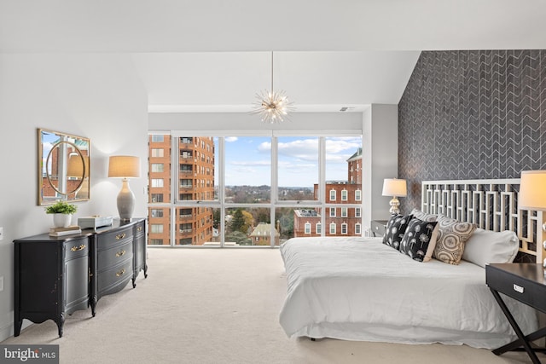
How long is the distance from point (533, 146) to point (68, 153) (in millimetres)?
4169

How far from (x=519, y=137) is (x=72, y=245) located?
3816mm

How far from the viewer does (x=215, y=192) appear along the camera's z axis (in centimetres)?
644

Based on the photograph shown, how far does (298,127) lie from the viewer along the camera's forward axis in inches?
246

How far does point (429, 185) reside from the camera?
4500 millimetres

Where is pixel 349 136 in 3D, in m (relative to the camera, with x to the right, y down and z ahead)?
(1.41, -0.84, 6.30)

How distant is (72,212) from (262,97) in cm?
338

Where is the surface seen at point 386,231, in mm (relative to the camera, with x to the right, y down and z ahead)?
(1297, 563, 3875)

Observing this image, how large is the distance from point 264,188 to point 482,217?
12.4ft

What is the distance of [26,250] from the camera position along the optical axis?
104 inches

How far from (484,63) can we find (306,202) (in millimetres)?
3709

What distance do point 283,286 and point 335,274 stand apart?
1.50m

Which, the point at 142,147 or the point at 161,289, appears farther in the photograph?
the point at 142,147

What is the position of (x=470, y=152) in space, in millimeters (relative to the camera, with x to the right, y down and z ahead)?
(2082, -315, 3588)

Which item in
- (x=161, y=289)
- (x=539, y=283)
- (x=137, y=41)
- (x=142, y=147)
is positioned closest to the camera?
(x=539, y=283)

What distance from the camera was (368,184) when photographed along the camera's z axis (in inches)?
230

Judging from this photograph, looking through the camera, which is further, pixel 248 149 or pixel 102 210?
pixel 248 149

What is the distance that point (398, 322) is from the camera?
251 centimetres

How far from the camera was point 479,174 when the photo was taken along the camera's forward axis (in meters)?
3.42

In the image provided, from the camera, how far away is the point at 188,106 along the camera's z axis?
5.81m

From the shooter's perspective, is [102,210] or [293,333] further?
[102,210]

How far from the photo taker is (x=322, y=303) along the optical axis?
2.55 metres

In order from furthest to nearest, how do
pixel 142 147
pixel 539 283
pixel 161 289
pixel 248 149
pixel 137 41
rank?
pixel 248 149, pixel 142 147, pixel 161 289, pixel 137 41, pixel 539 283
